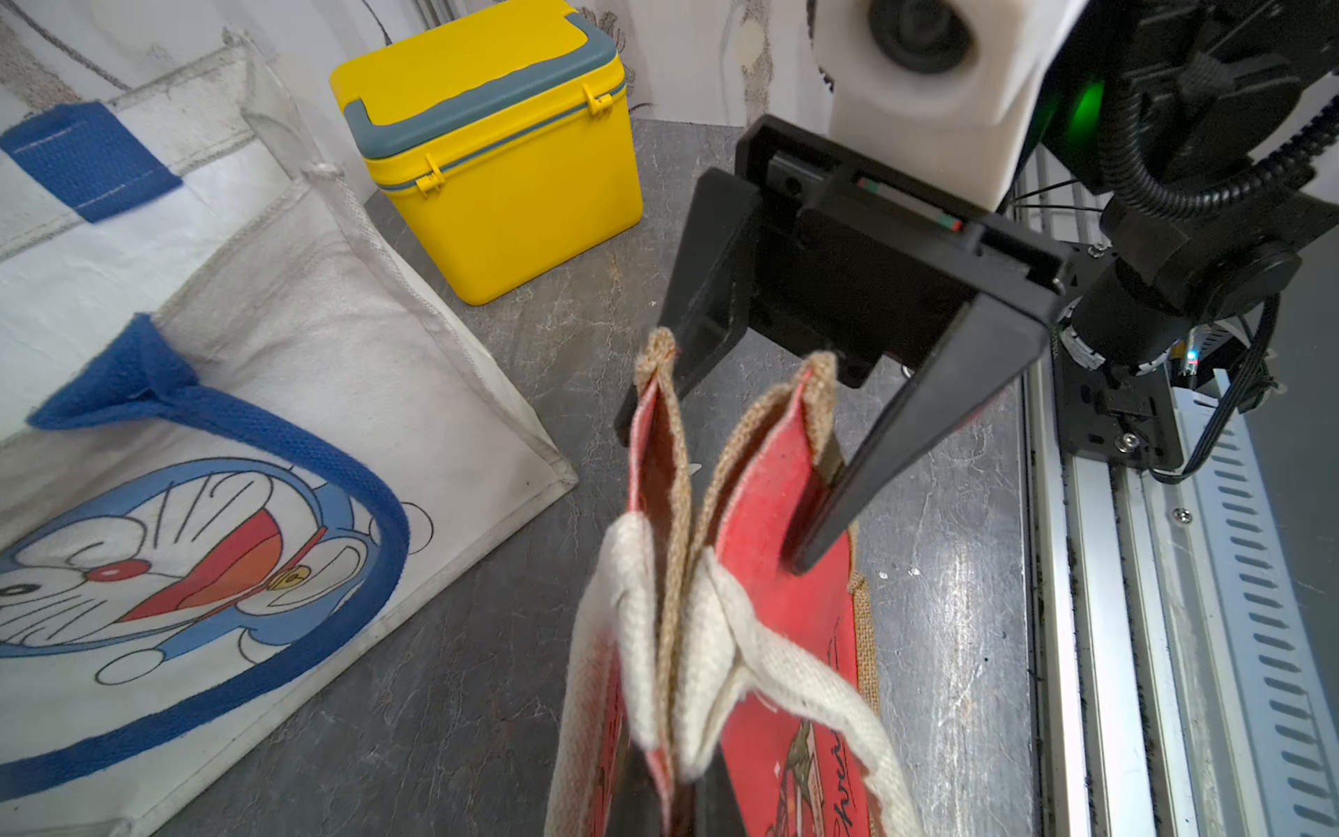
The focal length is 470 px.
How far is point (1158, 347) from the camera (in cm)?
30.4
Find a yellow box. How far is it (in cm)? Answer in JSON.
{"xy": [485, 111], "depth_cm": 32.7}
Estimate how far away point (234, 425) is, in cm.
16.3
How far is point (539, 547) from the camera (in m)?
0.32
